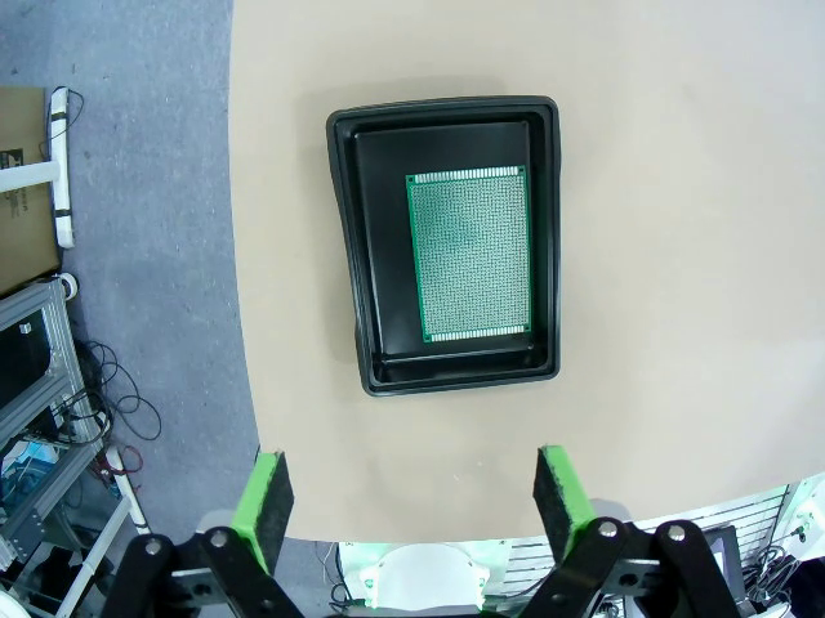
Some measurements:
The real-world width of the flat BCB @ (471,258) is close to 7.9 cm.
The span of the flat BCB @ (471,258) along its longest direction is 11.8 cm.
